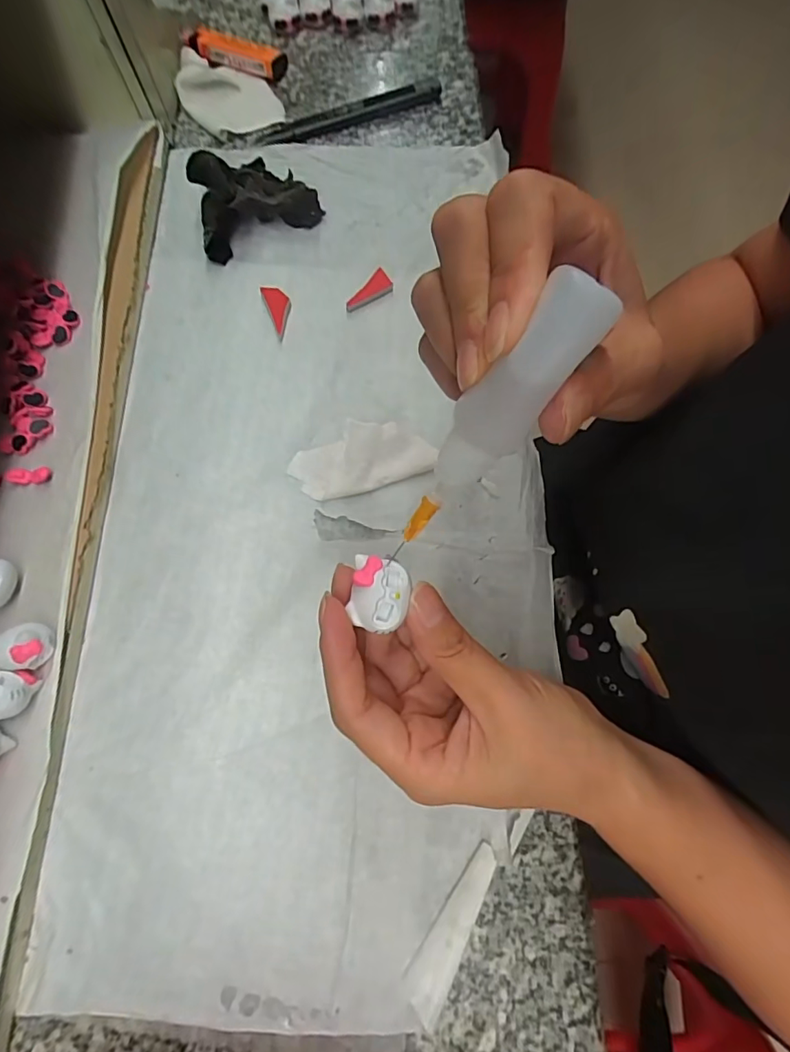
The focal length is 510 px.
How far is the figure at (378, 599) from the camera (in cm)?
17.3
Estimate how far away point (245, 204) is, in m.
0.31
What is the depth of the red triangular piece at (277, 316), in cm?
32.2
